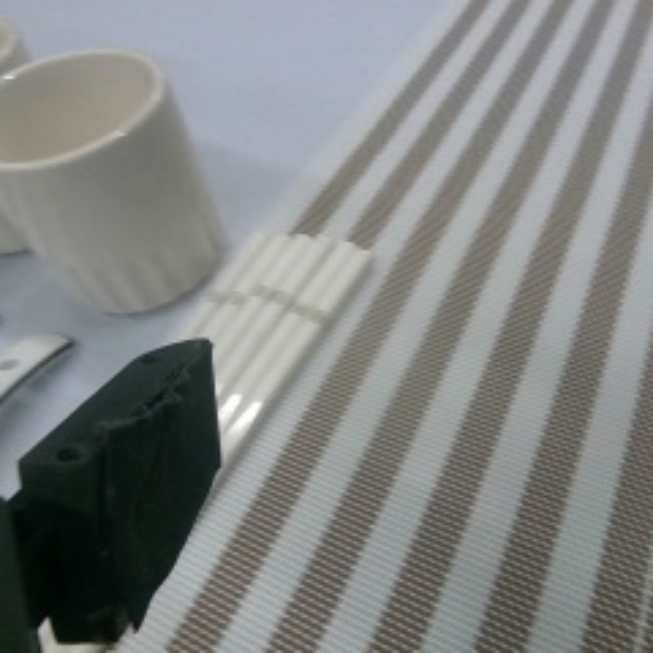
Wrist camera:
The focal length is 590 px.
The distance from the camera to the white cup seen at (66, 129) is 8 in.
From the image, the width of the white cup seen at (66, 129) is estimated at 2 in.
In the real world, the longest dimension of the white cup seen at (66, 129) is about 3 in.
